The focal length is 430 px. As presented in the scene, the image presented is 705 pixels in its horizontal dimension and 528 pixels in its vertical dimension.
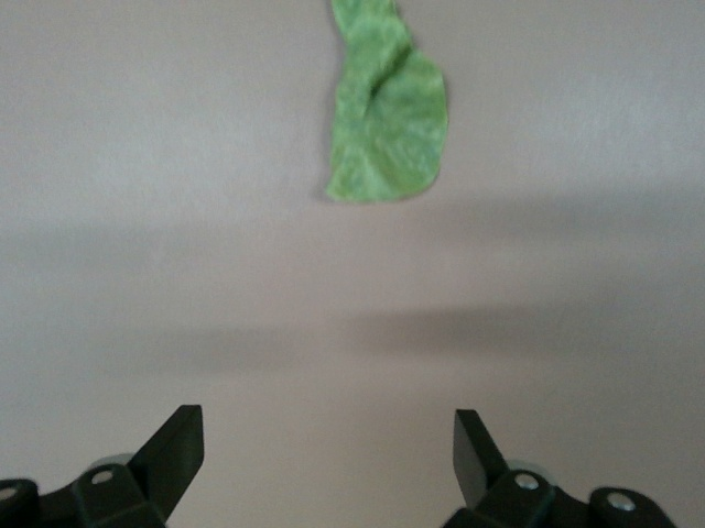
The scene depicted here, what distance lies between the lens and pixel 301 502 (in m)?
0.350

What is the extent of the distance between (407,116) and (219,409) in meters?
0.262

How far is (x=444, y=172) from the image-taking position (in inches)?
11.50

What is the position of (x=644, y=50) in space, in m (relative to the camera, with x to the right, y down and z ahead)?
(0.184, -0.139, 0.269)

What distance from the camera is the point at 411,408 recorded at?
1.074ft

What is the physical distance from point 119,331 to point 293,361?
13.8 cm

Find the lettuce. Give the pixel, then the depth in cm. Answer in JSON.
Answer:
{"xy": [386, 121], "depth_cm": 27.9}

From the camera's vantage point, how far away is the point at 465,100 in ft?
0.926

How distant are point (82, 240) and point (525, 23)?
0.345m

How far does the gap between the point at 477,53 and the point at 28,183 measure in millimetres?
332

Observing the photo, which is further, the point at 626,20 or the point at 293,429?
the point at 293,429

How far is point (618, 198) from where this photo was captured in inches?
11.34

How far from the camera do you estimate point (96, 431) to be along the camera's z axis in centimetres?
34.9

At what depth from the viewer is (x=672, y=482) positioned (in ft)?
1.070

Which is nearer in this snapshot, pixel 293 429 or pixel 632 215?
pixel 632 215

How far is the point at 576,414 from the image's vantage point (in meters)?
0.320

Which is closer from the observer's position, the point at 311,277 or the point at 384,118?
the point at 384,118

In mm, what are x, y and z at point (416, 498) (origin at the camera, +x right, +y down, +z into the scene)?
(49, 186, 343)
